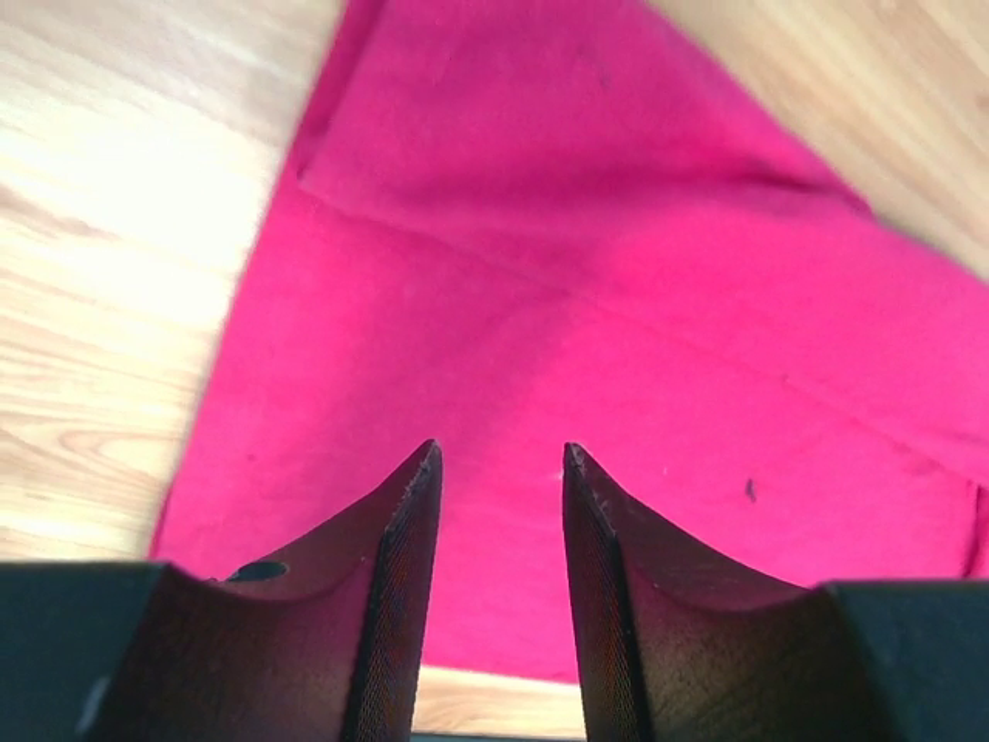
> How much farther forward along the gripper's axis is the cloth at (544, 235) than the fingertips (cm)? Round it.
11cm
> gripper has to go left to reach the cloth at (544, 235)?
No
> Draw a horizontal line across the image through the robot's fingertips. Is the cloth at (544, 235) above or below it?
Above
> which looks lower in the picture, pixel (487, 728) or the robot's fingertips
Pixel (487, 728)
